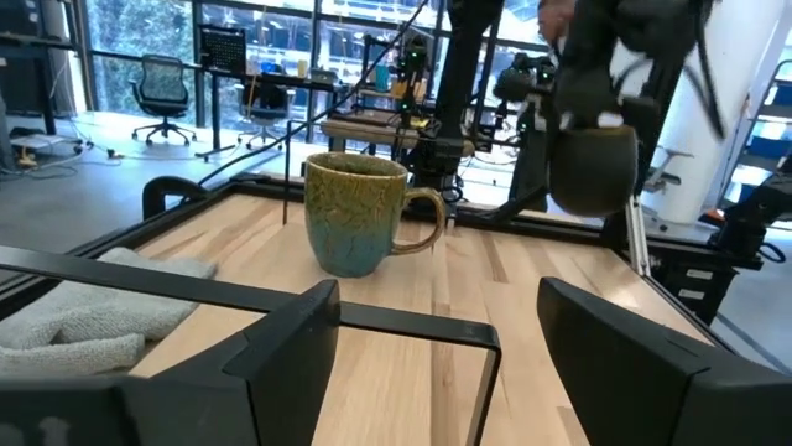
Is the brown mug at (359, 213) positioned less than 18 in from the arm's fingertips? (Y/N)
Y
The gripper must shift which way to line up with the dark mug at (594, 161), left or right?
right
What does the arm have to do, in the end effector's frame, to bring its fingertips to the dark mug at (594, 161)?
right 8.8 in / down 1.4 in / forward 15.0 in
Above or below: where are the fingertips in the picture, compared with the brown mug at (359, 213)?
below
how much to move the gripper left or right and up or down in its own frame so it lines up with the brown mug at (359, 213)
left 2.0 in / down 2.6 in
